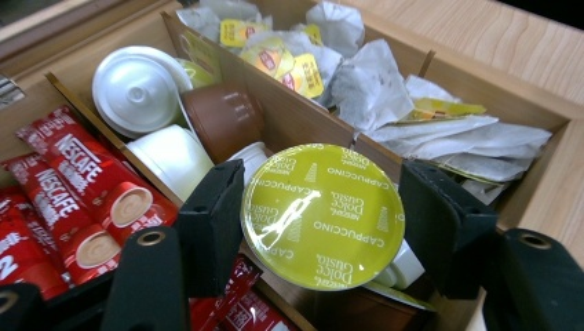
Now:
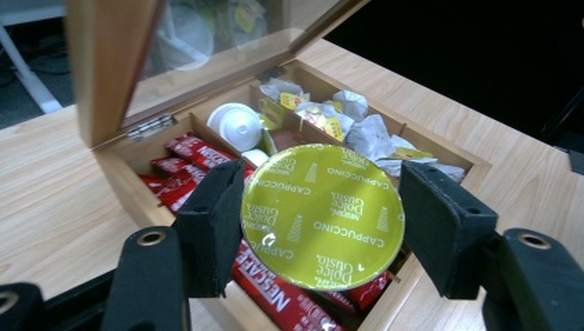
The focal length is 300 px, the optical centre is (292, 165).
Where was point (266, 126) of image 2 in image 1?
[197, 81]
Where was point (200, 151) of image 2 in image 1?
[59, 144]
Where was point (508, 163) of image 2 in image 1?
out of view
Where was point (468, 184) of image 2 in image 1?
[564, 165]
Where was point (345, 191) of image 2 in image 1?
moved
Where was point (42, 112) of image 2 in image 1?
hidden
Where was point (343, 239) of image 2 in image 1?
moved
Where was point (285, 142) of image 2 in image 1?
[215, 112]
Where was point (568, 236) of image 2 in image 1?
out of view
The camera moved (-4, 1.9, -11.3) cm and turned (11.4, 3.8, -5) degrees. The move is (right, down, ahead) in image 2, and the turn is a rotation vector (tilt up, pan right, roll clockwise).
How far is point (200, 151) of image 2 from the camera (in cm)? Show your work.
In image 1: (59, 144)
Lens distortion: small
Without the rotation = (59, 144) rotated by (-11.4, -3.8, 5) degrees = (26, 182)
Parallax in x = 26 - 200 = -174 px
Pixels from centre = 26 - 292 = -266 px
Depth = (focal length · move right - pixels from centre · move ahead) / parallax = (300 · (-4) - (-266) · (-11.3)) / (-174) = (-1200 - 3005.8) / (-174) = -4205.8 / (-174) = 24.2 cm
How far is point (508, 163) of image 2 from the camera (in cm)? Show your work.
In image 1: out of view, so can't triangulate
Estimated depth ≈ 36.9 cm
